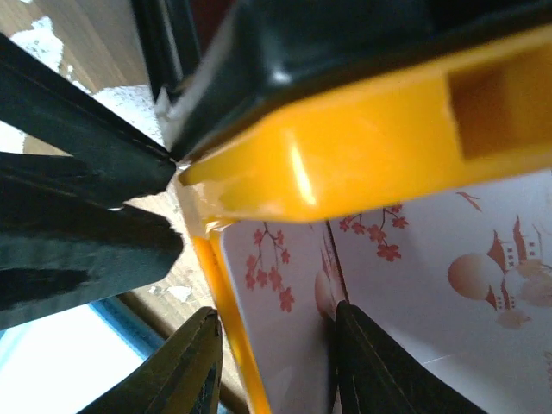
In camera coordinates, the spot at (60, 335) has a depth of 5.6 in.
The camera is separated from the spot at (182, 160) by 2.9 in.
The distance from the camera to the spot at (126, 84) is 4.6 in.
